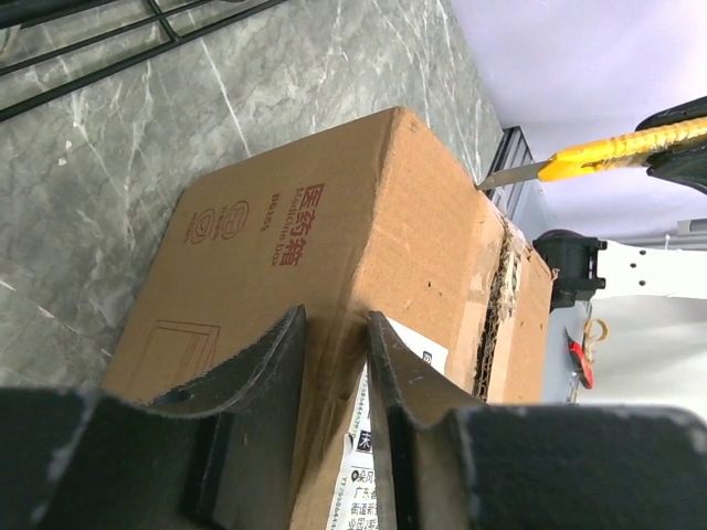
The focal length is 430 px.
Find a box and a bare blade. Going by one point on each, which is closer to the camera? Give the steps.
Box: pixel (359, 218), depth ≈ 15.9 cm
Bare blade: pixel (514, 176), depth ≈ 20.3 cm
Depths: 15.9 < 20.3
Answer: box
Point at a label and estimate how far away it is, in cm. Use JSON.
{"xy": [351, 512], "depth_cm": 14.0}
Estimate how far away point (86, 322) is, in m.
0.248
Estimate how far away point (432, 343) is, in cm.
17.6
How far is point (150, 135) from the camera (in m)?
0.278
